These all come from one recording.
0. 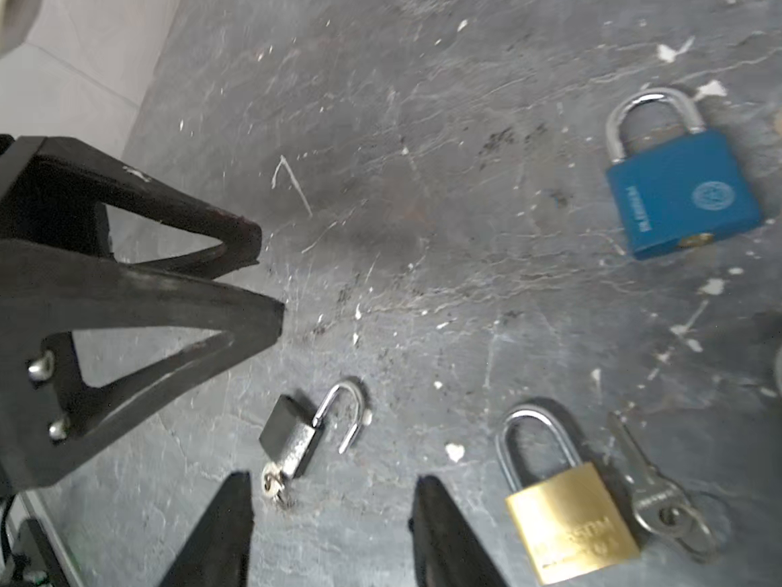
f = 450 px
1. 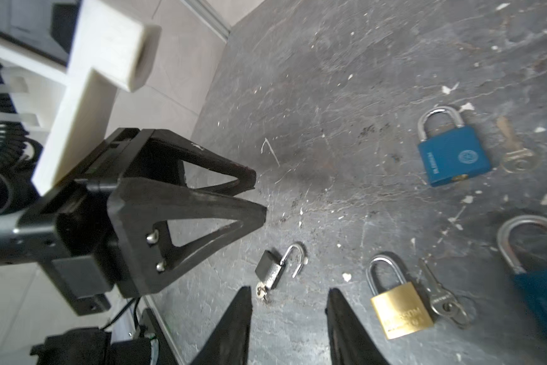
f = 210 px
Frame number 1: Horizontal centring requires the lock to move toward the left.
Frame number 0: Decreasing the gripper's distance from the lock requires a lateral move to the right.
